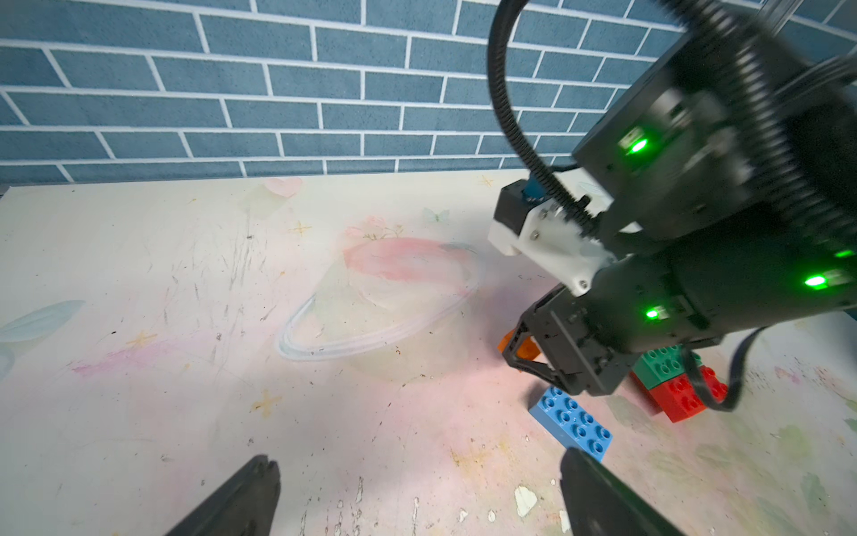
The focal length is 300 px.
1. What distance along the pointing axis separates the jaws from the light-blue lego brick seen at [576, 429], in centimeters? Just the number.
11.3
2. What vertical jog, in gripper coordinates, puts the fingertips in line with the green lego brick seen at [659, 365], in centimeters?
down: 10.5
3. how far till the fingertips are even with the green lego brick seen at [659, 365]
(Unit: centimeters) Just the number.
16.3
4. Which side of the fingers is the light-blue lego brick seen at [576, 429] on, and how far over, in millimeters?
right: 133
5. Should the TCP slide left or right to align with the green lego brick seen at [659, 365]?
right
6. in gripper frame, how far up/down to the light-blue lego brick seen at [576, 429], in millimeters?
down: 126
